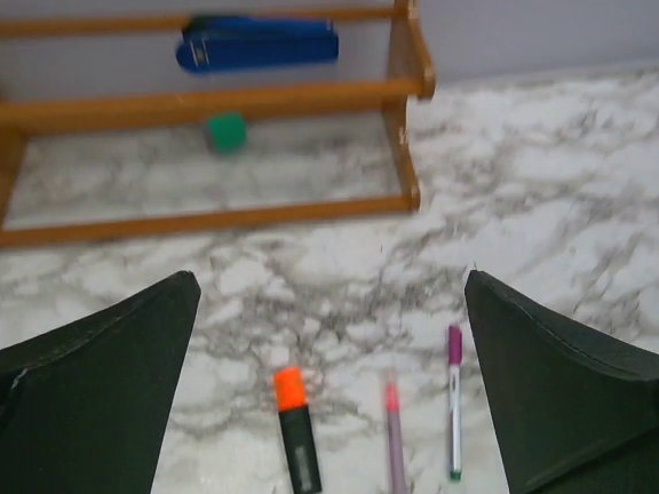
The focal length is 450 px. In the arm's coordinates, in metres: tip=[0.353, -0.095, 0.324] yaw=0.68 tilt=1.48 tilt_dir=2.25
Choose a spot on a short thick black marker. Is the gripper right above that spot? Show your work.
Short thick black marker: pixel (304, 453)
Going straight down, the gripper lands at: (327, 442)
Offset right in the image ≈ -0.019 m
Offset up in the image ≈ -0.011 m
Image right, in the arm's axes = (cos(yaw), sin(yaw)) = (cos(0.68), sin(0.68)) = (0.778, 0.629)
Image up, in the arm's axes = (-sin(yaw), cos(yaw)) = (-0.629, 0.778)
Move = offset right * image right + offset up * image up = -0.019 * (0.778, 0.629) + (-0.011) * (-0.629, 0.778) = (-0.008, -0.021) m
Target = tip + move = (0.353, -0.095) + (-0.008, -0.021) = (0.345, -0.116) m
Length of the move = sqrt((-0.008)^2 + (-0.021)^2) = 0.022 m
Lined up (within 0.02 m)? 0.022 >= 0.02, so no
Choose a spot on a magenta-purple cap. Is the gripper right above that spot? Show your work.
Magenta-purple cap: pixel (454, 341)
Going straight down, the gripper lands at: (327, 442)
Offset right in the image ≈ 0.125 m
Offset up in the image ≈ 0.092 m
Image right, in the arm's axes = (cos(yaw), sin(yaw)) = (cos(0.68), sin(0.68)) = (0.778, 0.629)
Image up, in the arm's axes = (-sin(yaw), cos(yaw)) = (-0.629, 0.778)
Move = offset right * image right + offset up * image up = 0.125 * (0.778, 0.629) + 0.092 * (-0.629, 0.778) = (0.039, 0.150) m
Target = tip + move = (0.353, -0.095) + (0.039, 0.150) = (0.392, 0.055) m
Length of the move = sqrt(0.039^2 + 0.150^2) = 0.155 m
Lined up (within 0.02 m)? 0.155 >= 0.02, so no
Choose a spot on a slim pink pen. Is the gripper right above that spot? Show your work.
Slim pink pen: pixel (395, 453)
Going straight down, the gripper lands at: (327, 442)
Offset right in the image ≈ 0.060 m
Offset up in the image ≈ -0.010 m
Image right, in the arm's axes = (cos(yaw), sin(yaw)) = (cos(0.68), sin(0.68)) = (0.778, 0.629)
Image up, in the arm's axes = (-sin(yaw), cos(yaw)) = (-0.629, 0.778)
Move = offset right * image right + offset up * image up = 0.060 * (0.778, 0.629) + (-0.010) * (-0.629, 0.778) = (0.053, 0.030) m
Target = tip + move = (0.353, -0.095) + (0.053, 0.030) = (0.406, -0.065) m
Length of the move = sqrt(0.053^2 + 0.030^2) = 0.061 m
Lined up (within 0.02 m)? 0.061 >= 0.02, so no
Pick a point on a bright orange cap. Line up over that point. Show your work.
Bright orange cap: pixel (286, 387)
Going straight down, the gripper lands at: (327, 442)
Offset right in the image ≈ -0.039 m
Offset up in the image ≈ 0.043 m
Image right, in the arm's axes = (cos(yaw), sin(yaw)) = (cos(0.68), sin(0.68)) = (0.778, 0.629)
Image up, in the arm's axes = (-sin(yaw), cos(yaw)) = (-0.629, 0.778)
Move = offset right * image right + offset up * image up = -0.039 * (0.778, 0.629) + 0.043 * (-0.629, 0.778) = (-0.057, 0.009) m
Target = tip + move = (0.353, -0.095) + (-0.057, 0.009) = (0.296, -0.086) m
Length of the move = sqrt((-0.057)^2 + 0.009^2) = 0.058 m
Already lined up (within 0.02 m)? 0.058 >= 0.02, so no
